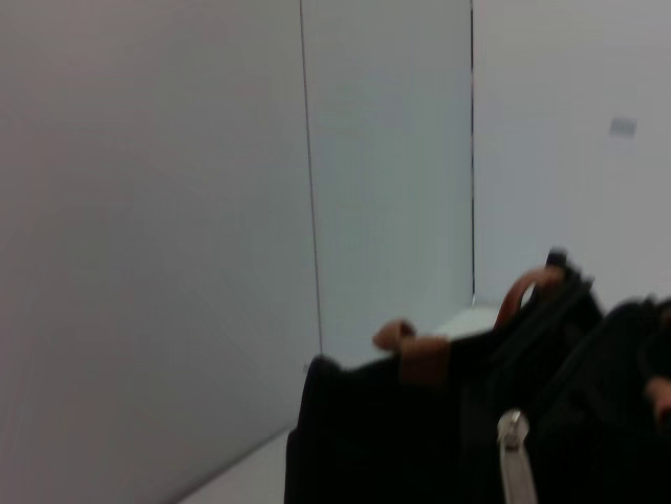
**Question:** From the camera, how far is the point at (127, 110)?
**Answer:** 41.1 cm.

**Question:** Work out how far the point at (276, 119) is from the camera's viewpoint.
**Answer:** 54.0 cm.

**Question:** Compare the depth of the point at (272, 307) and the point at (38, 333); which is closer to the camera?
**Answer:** The point at (38, 333).

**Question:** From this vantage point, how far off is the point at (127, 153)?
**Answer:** 41.2 cm.

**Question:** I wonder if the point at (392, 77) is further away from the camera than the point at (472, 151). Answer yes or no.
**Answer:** No.

